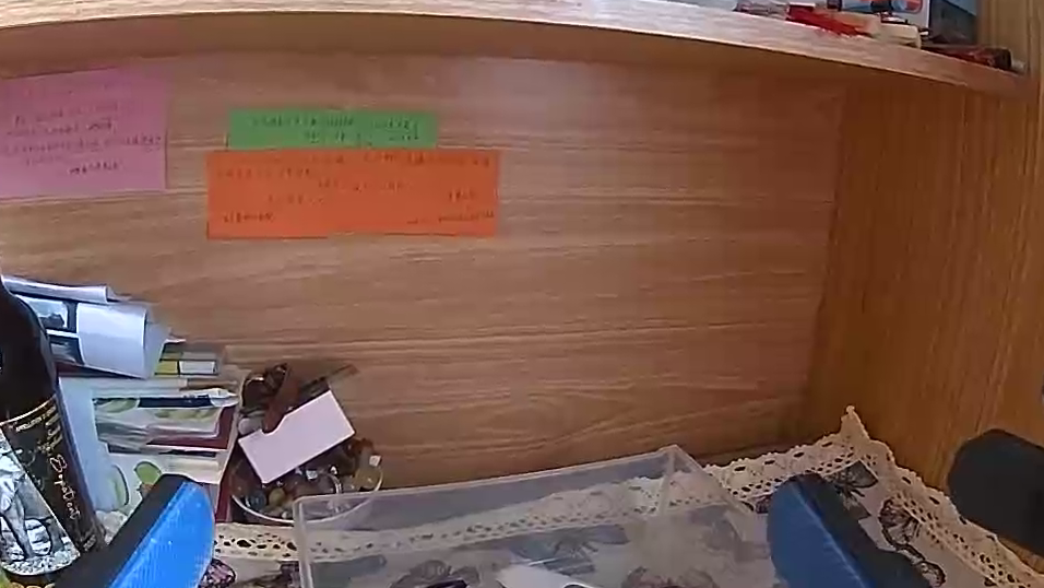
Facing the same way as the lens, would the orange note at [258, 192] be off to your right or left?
left

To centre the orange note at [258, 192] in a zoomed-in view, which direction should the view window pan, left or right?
left

